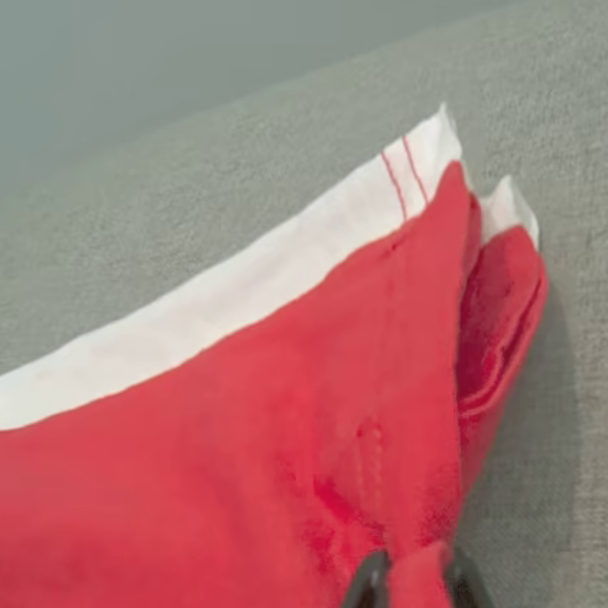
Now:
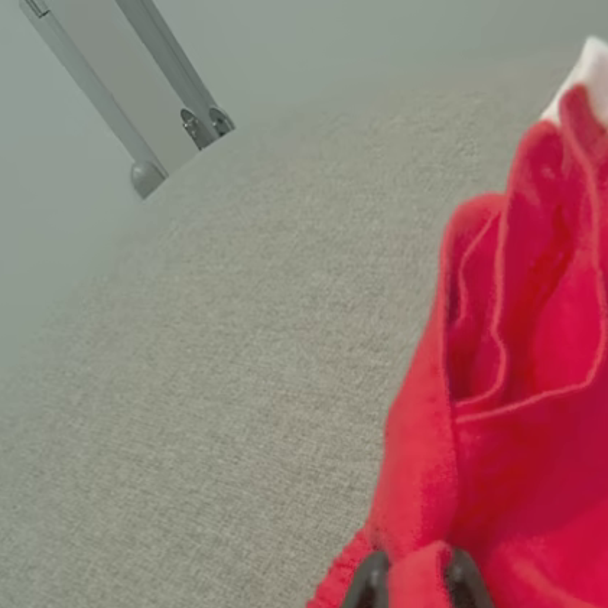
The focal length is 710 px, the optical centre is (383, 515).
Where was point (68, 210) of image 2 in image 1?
out of view
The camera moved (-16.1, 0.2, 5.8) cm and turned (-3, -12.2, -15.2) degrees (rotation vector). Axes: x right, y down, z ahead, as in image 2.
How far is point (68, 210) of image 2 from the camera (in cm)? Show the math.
Same point in image 1: out of view, so can't triangulate
Estimated depth: about 74.5 cm
